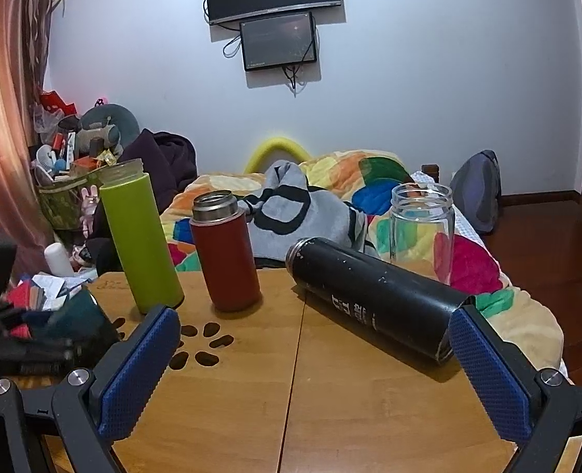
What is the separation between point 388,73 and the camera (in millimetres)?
1554

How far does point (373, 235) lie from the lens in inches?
26.18

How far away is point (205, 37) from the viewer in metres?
1.547

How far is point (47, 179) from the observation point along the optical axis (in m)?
1.548

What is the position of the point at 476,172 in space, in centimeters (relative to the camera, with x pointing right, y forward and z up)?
(101.5, 152.2, 34.0)

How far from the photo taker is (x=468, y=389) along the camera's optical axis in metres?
0.206

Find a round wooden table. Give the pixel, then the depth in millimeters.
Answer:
[370,419], 204 millimeters

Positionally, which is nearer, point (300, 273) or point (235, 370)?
point (235, 370)

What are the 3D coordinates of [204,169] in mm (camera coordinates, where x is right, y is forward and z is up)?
(-542, 1924, 409)

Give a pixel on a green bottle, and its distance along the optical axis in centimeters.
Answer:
(140, 236), 33.0 centimeters

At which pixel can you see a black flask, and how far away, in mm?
(374, 303), 264 mm

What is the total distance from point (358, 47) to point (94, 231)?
5.150 ft

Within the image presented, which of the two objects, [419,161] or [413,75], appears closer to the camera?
[413,75]

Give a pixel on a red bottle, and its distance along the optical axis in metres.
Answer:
(226, 252), 0.328 metres

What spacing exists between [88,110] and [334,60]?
1673mm

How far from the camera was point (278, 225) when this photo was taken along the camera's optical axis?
61.9 centimetres

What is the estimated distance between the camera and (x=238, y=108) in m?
1.734

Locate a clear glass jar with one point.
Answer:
(423,224)

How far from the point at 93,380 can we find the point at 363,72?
182.6cm

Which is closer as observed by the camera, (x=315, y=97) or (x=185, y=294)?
(x=185, y=294)

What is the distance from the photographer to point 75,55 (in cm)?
160.4

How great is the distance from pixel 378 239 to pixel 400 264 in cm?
36.1
